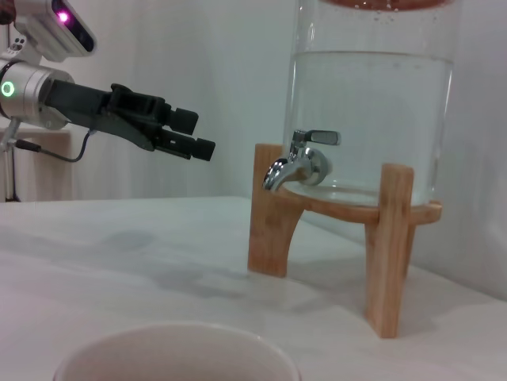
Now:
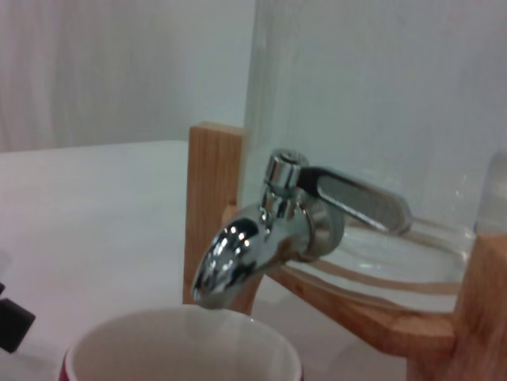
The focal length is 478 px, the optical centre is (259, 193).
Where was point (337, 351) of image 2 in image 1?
[340, 282]
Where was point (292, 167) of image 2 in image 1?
[302, 133]
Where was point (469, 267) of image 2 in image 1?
[381, 177]
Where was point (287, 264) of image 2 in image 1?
[303, 192]
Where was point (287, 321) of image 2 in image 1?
[309, 269]
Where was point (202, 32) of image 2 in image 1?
[255, 113]
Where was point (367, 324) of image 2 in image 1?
[339, 210]
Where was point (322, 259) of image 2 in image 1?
[318, 185]
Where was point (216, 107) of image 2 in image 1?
hidden
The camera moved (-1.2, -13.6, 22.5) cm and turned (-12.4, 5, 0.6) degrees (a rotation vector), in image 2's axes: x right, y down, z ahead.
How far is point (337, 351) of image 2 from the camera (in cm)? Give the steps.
Match in image 1: (340, 282)
Lens distortion: small
Corrected for the turn = (340, 282) rotated by (12.4, -5, -0.6) degrees = (297, 176)
Disparity in y = 176 - 351 = -175 px
Pixels from centre = 176 - 193 = -17 px
Depth = (focal length × move down - pixels from centre × move ahead) / disparity = (478 × (-13.6) - (-17) × 22.5) / (-175) = (-6500.8 - (-382.5)) / (-175) = -6118.3 / (-175) = 35.0 cm
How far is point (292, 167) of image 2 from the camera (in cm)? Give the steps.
Match in image 1: (302, 133)
Lens distortion: small
Corrected for the turn = (302, 133) rotated by (12.4, -5, -0.6) degrees = (260, 23)
Disparity in y = 23 - 167 = -144 px
Pixels from centre = 23 - 193 = -170 px
Depth = (focal length × move down - pixels from centre × move ahead) / disparity = (478 × (-13.6) - (-170) × 22.5) / (-144) = (-6500.8 - (-3825)) / (-144) = -2675.8 / (-144) = 18.6 cm
